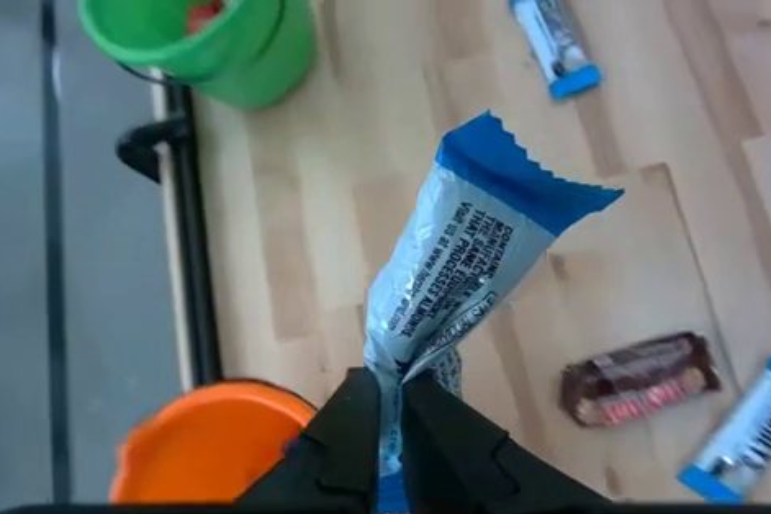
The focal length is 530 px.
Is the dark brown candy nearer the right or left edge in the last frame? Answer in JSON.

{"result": "right"}

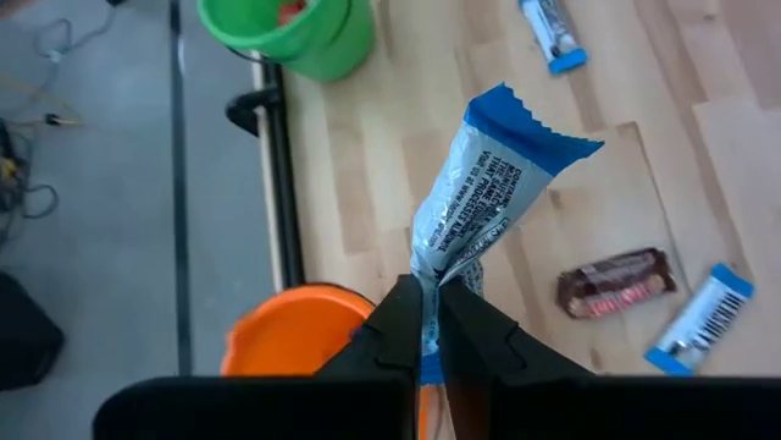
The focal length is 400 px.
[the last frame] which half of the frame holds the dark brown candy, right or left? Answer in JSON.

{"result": "right"}

